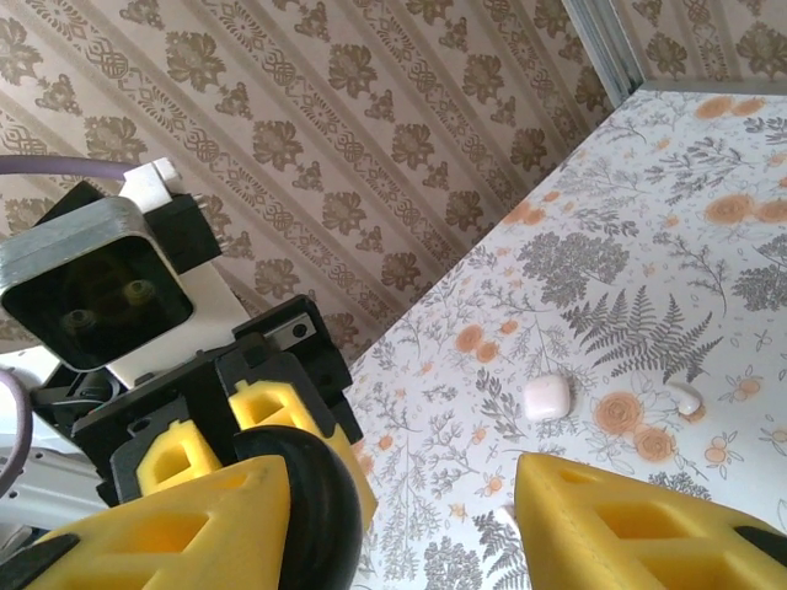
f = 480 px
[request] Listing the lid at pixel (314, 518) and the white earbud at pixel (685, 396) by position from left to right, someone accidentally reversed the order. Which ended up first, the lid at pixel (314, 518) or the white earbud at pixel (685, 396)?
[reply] the white earbud
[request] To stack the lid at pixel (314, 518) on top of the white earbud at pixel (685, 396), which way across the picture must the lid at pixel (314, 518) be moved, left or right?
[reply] right
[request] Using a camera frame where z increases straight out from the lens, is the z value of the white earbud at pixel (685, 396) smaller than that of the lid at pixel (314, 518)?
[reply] no
